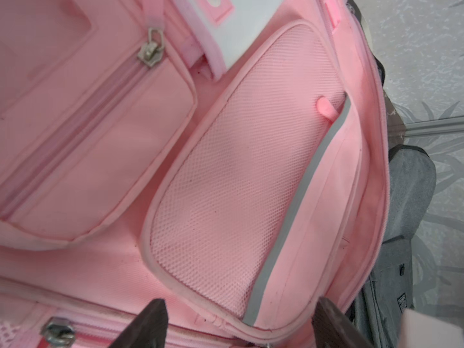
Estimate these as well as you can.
Own-frame vertical TCP shift toward the pink backpack at (161, 146): up
fingertip-to-zipper slider at (150, 54) distance (inches): 4.7
remaining fingertip advance to the pink backpack at (161, 146) (inches): 2.0
the pink backpack at (161, 146) left/right of gripper: left
